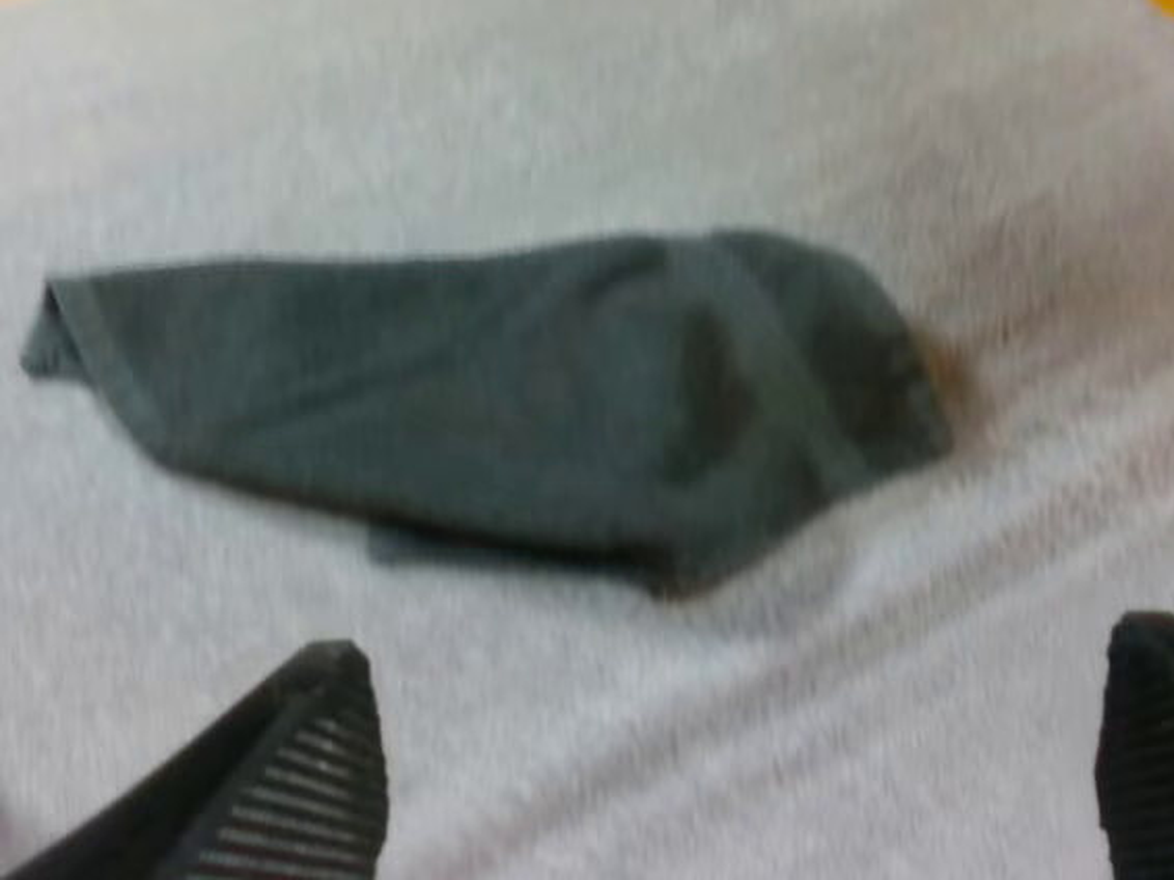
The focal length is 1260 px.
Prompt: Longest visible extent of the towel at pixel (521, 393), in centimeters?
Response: 30.2 centimeters.

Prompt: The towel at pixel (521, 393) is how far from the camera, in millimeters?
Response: 467 millimeters.

